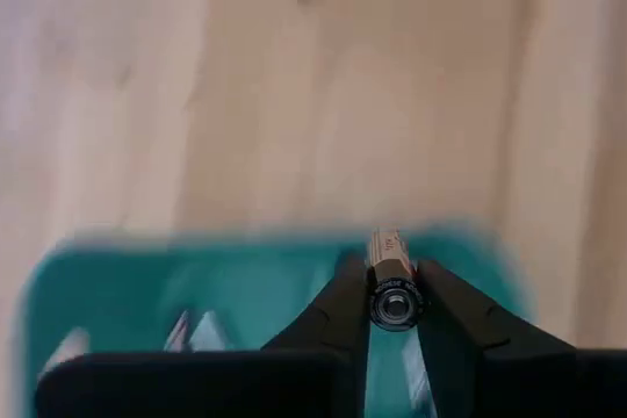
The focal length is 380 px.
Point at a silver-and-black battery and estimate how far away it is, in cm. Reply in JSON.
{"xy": [397, 303], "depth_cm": 9.0}
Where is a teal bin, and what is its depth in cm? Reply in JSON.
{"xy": [114, 289], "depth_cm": 19.6}
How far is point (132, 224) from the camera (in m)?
0.24
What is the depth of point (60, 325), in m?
0.17
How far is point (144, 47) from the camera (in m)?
0.24
